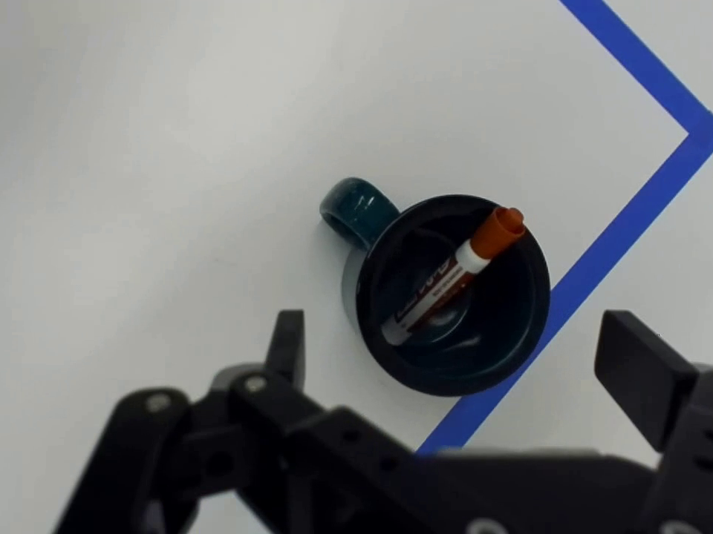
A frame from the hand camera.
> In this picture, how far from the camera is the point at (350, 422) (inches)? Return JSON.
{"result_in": 3.8}
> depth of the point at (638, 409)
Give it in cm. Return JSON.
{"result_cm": 13.9}
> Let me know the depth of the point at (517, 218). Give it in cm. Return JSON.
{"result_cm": 26.0}
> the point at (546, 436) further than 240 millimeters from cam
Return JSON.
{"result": true}
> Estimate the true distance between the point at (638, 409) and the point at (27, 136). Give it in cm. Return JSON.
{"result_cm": 34.4}
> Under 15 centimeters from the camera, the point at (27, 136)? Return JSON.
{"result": false}
